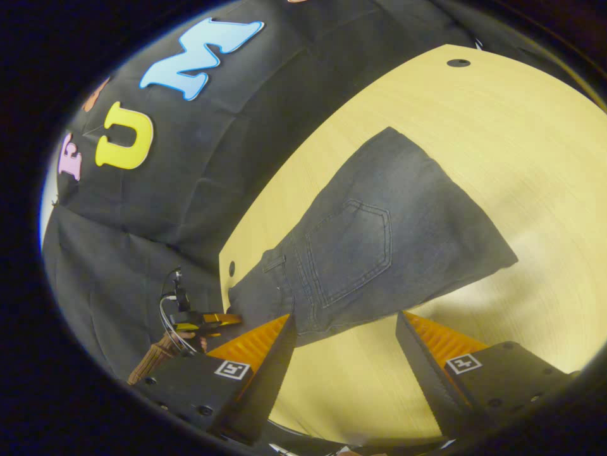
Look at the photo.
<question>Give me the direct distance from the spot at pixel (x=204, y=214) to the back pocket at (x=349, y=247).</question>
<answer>approx. 0.726m</answer>
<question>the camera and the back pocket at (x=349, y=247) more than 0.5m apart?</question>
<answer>no</answer>
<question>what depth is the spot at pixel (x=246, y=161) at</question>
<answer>approx. 0.638m</answer>
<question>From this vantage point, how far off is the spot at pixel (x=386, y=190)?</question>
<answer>approx. 0.203m</answer>
